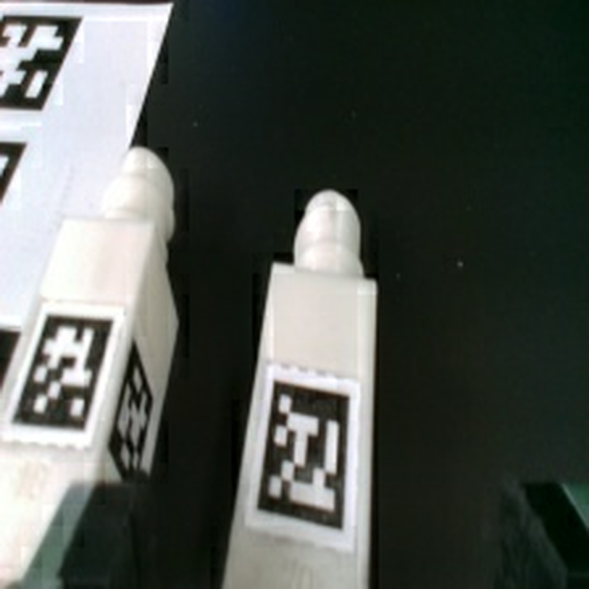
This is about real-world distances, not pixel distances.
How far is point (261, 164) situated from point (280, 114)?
0.021 meters

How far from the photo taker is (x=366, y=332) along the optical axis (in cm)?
11.0

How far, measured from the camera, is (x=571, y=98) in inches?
7.48

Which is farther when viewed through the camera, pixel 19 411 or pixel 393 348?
pixel 393 348

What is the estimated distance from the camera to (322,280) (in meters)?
0.117

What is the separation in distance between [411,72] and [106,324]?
0.152 m

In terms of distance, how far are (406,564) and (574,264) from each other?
95mm

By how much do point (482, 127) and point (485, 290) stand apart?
5.4 centimetres

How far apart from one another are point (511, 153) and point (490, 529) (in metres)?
0.098

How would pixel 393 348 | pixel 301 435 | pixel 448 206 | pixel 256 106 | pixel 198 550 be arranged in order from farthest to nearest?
1. pixel 256 106
2. pixel 448 206
3. pixel 393 348
4. pixel 198 550
5. pixel 301 435

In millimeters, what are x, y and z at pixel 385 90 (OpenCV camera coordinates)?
(41, -53, 196)

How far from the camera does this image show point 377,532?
121 millimetres

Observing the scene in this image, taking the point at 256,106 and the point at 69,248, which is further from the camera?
the point at 256,106

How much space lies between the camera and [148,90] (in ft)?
0.658

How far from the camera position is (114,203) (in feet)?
0.449

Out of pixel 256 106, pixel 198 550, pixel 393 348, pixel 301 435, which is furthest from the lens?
pixel 256 106

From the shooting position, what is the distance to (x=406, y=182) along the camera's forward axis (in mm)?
173

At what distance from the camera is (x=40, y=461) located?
9.9cm

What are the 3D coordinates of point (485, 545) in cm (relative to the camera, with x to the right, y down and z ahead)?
(5.3, 4.1, 11.9)

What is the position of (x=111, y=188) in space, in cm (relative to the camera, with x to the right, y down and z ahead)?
(-6.3, -1.9, 14.0)

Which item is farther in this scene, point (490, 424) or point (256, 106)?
point (256, 106)

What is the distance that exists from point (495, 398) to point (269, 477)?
81 mm

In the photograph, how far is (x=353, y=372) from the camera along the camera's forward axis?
106mm
